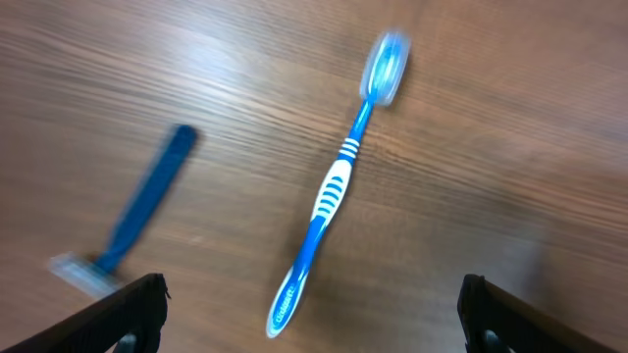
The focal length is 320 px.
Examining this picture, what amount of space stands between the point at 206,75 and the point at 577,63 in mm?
204

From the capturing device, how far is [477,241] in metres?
0.187

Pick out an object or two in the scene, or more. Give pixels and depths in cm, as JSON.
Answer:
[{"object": "blue toothbrush", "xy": [334, 186], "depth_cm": 17.2}, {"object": "blue razor", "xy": [136, 221], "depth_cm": 19.0}]

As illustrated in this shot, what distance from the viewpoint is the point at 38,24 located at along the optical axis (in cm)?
17.8

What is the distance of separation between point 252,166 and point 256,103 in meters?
0.036

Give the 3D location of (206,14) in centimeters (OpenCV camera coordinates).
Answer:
(-6.0, -9.0, 17.4)

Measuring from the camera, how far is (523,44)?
0.171m

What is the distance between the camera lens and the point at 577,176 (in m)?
0.180

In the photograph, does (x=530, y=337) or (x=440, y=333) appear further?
(x=440, y=333)

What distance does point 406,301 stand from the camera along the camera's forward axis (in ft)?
0.637

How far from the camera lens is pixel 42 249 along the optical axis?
0.197 meters

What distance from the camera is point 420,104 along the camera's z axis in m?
0.177

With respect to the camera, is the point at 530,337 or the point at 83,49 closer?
the point at 530,337

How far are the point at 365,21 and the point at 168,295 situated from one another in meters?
0.203

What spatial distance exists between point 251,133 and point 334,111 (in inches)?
1.91

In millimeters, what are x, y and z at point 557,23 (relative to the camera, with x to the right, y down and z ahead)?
(130, -83, 169)

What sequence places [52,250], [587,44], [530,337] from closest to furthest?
[530,337] → [587,44] → [52,250]

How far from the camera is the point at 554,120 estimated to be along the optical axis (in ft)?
0.578
